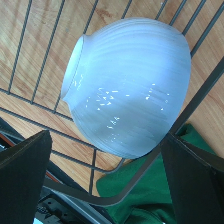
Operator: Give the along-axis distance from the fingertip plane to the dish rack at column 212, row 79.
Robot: 19 mm
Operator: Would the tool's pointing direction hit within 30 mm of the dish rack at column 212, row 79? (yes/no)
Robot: no
